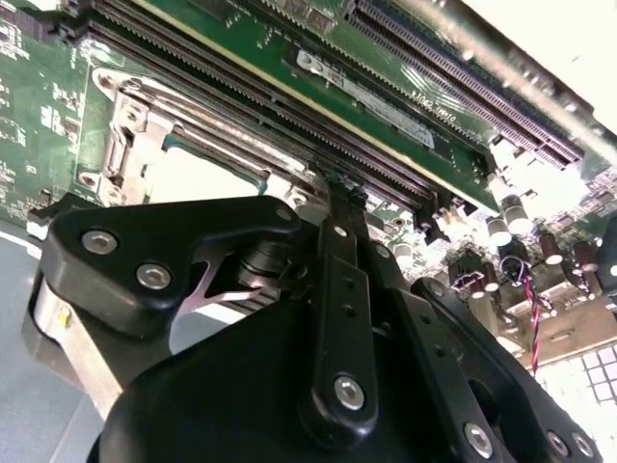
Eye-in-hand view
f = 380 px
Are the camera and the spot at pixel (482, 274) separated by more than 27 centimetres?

no

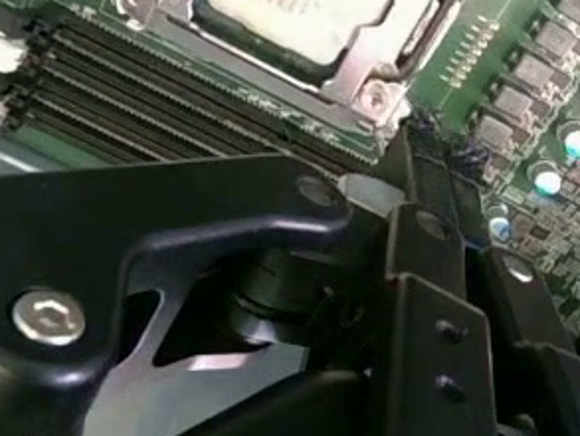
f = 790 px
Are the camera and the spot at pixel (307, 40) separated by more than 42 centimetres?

no

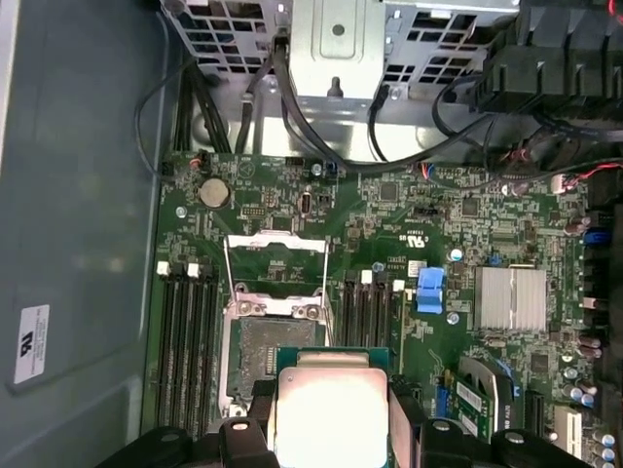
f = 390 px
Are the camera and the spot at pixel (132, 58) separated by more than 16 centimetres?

yes

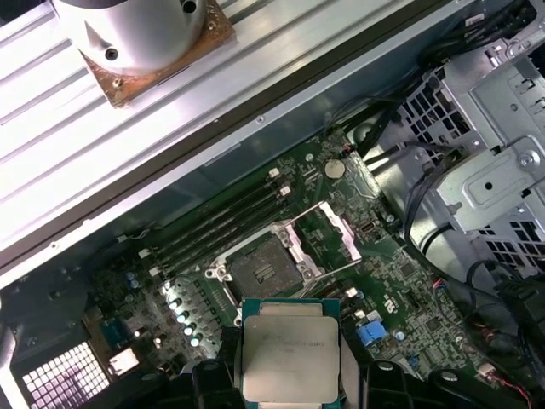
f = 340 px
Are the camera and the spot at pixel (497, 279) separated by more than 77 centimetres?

no

